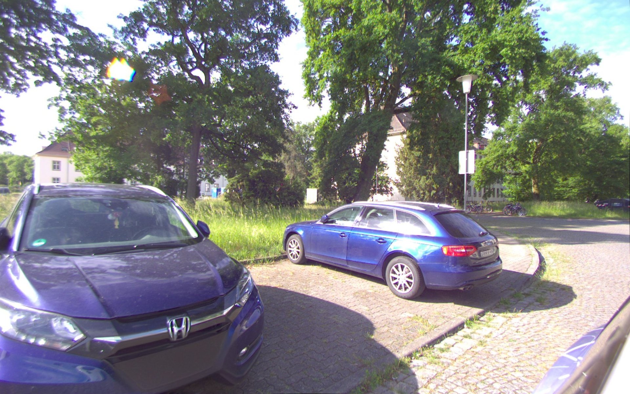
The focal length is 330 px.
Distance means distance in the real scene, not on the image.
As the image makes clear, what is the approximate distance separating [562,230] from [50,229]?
19.1 metres

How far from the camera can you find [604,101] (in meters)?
57.5

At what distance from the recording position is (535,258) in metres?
8.00

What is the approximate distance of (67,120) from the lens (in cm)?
4019

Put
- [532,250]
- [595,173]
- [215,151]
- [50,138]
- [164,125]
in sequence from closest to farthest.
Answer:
[532,250]
[164,125]
[215,151]
[50,138]
[595,173]

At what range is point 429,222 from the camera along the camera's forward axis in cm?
511

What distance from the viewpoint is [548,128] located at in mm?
42514

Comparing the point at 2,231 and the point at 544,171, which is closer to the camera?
the point at 2,231

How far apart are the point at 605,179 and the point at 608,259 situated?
61.9 metres

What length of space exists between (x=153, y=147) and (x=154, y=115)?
24.9 metres

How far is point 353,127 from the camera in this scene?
21.7 metres

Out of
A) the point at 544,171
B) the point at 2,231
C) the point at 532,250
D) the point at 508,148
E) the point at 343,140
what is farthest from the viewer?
the point at 508,148

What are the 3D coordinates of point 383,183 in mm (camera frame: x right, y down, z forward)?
(10101, -1277, 45327)

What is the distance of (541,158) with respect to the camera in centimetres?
4513

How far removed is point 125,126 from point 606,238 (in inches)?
874

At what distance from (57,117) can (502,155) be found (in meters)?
61.6

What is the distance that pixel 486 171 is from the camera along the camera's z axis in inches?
2115

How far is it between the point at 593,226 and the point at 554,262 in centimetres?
1381

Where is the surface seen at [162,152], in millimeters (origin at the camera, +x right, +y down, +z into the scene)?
(-19636, -5187, 43265)

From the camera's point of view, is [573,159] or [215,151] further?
[573,159]

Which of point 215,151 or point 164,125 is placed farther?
point 215,151

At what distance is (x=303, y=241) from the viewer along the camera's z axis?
23.1ft

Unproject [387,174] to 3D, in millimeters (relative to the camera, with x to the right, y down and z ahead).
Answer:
(10580, -2517, 44835)
